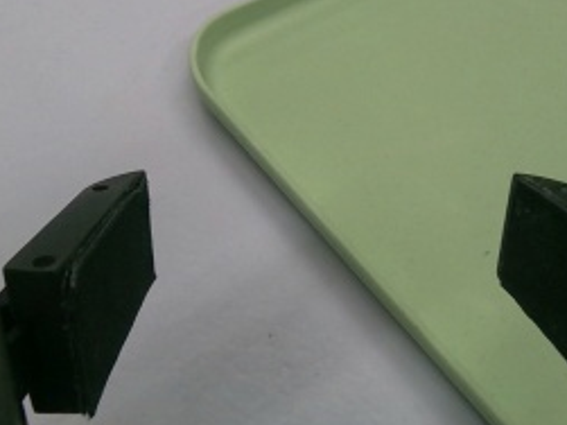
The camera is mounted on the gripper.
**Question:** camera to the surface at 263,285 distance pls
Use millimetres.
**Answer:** 164 millimetres

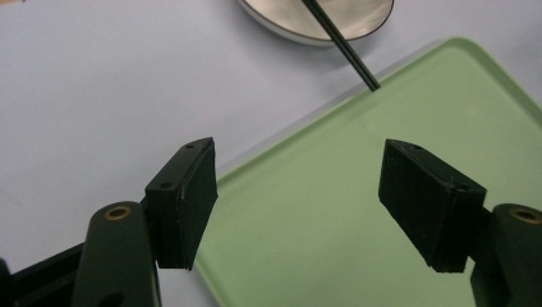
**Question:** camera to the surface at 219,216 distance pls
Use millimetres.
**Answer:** 205 millimetres

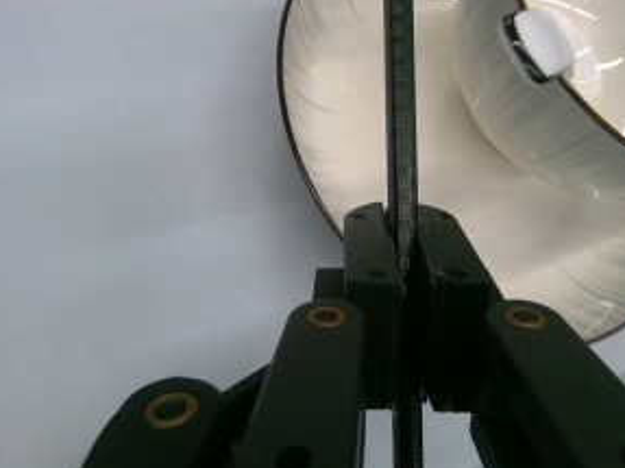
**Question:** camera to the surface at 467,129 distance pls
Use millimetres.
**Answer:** 193 millimetres

